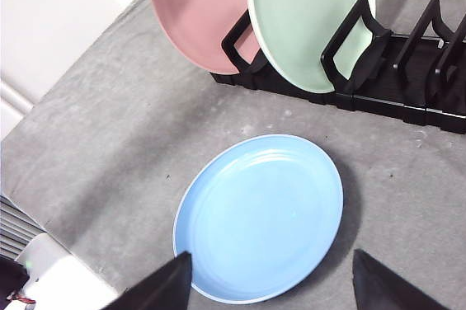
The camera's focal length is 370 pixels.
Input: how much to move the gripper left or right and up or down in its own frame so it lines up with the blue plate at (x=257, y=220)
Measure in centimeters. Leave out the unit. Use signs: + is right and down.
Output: (-1.5, 12.6)
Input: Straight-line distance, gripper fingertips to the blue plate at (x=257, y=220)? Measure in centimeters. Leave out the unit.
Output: 29.1
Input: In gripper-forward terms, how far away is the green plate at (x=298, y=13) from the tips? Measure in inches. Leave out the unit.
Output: 13.9
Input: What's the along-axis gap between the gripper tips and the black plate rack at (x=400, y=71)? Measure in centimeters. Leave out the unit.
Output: 27.4
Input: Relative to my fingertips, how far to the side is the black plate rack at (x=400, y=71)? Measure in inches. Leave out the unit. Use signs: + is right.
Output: 5.0
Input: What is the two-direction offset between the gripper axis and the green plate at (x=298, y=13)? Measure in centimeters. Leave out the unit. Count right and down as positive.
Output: (3.1, -8.8)
